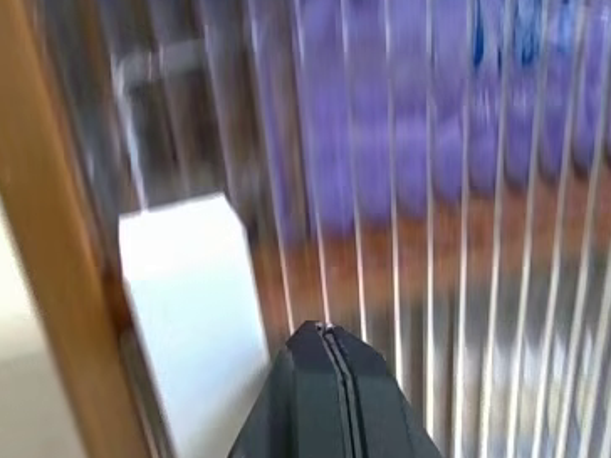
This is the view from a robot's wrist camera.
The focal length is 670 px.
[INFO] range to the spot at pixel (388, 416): 7.9 centimeters
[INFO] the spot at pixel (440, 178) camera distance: 11.3 centimeters
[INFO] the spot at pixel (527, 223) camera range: 12.0 centimeters
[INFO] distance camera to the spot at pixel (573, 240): 12.3 centimeters
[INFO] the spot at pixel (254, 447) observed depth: 7.3 centimeters
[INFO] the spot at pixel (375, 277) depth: 11.5 centimeters
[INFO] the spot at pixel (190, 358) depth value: 9.0 centimeters
